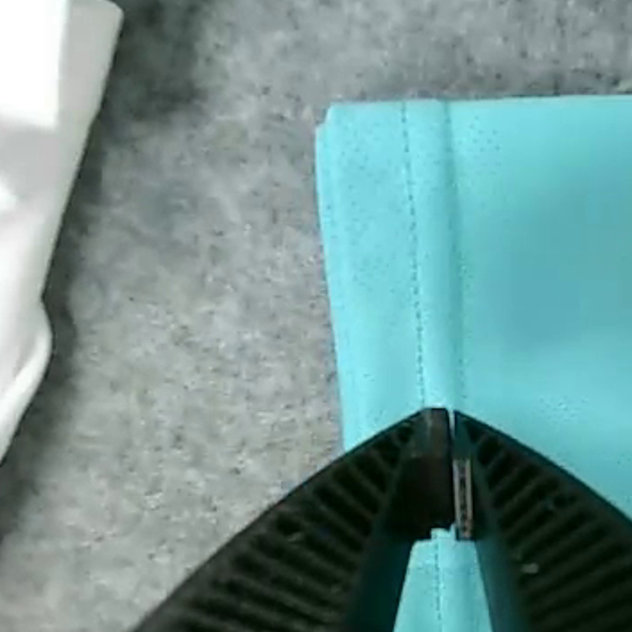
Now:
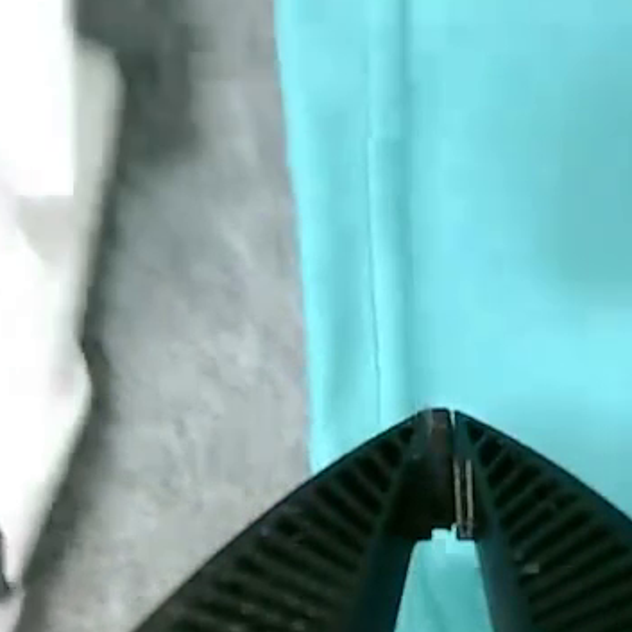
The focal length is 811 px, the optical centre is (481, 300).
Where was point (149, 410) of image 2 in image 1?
[114, 383]
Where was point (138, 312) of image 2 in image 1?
[113, 275]
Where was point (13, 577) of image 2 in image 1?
out of view
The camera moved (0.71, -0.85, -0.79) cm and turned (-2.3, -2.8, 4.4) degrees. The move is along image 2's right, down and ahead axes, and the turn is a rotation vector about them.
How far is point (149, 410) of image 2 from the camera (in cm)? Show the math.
Same point in image 1: (114, 383)
Lens distortion: small
Corrected for the turn = (114, 383) rotated by (2.3, 2.8, -4.4) degrees = (168, 375)
Parallax in y = 375 - 410 = -35 px
Pixels from centre = 375 - 300 = 75 px
Depth = (focal length * move down - pixels from centre * move ahead) / parallax = (811 * (-0.85) - 75 * (-0.79)) / (-35) = (-689.35 - (-59.25)) / (-35) = -630.1 / (-35) = 18.0 cm
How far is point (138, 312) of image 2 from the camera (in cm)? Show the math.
Same point in image 1: (113, 275)
Lens distortion: small
Corrected for the turn = (113, 275) rotated by (2.3, 2.8, -4.4) degrees = (157, 270)
Parallax in y = 270 - 312 = -42 px
Pixels from centre = 270 - 300 = -30 px
Depth = (focal length * move down - pixels from centre * move ahead) / parallax = (811 * (-0.85) - (-30) * (-0.79)) / (-42) = (-689.35 - 23.7) / (-42) = -713.05 / (-42) = 17.0 cm
